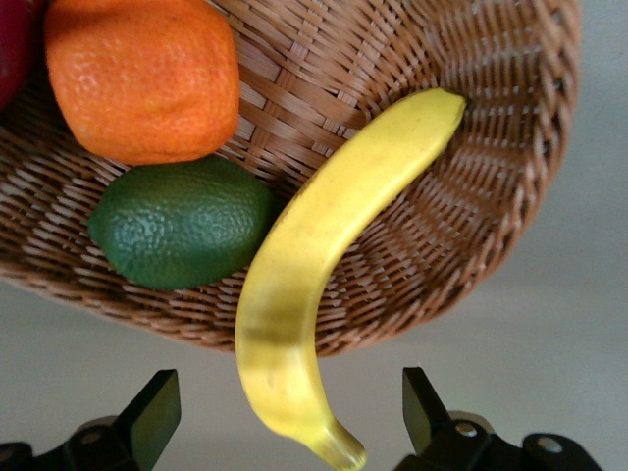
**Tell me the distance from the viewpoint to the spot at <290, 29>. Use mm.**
180 millimetres

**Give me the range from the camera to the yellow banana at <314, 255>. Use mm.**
170 millimetres

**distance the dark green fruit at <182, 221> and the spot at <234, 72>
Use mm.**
66 millimetres

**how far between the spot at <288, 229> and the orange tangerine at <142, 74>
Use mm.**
82 millimetres

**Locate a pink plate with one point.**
I don't see a pink plate.

